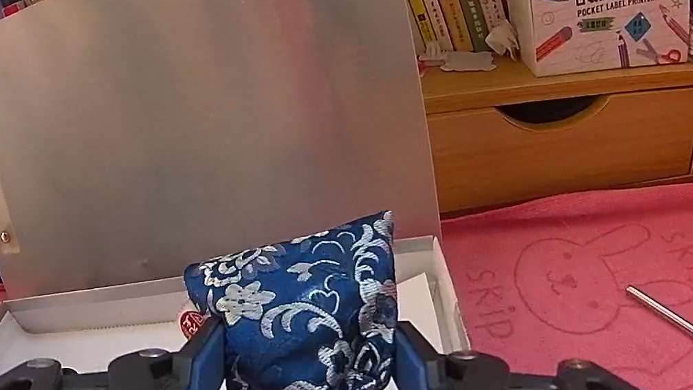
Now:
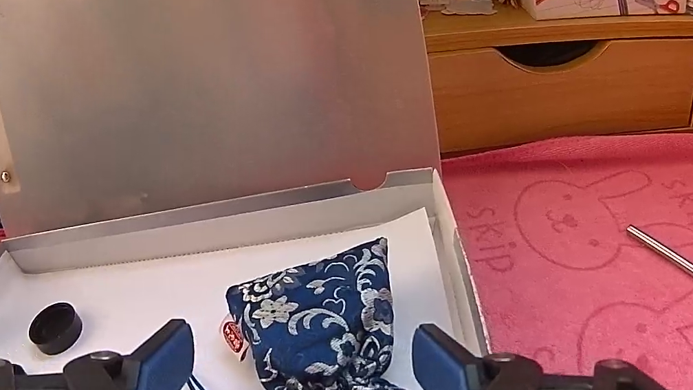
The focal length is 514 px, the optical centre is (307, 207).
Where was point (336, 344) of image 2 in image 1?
moved
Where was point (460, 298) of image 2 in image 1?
hidden
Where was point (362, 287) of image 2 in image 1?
moved
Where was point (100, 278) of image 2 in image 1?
[102, 339]
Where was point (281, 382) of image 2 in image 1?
moved
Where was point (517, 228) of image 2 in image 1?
[517, 291]
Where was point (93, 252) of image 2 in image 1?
[95, 315]
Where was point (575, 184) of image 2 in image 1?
[574, 242]
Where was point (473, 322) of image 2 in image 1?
out of view
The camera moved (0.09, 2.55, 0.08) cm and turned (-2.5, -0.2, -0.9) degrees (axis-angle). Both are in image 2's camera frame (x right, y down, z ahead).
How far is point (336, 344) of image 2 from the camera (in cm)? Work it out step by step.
In image 1: it moved, so can't triangulate
Depth ≈ 18.7 cm
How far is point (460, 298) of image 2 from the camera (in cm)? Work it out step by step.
In image 1: hidden, so can't triangulate
Depth ≈ 21.3 cm
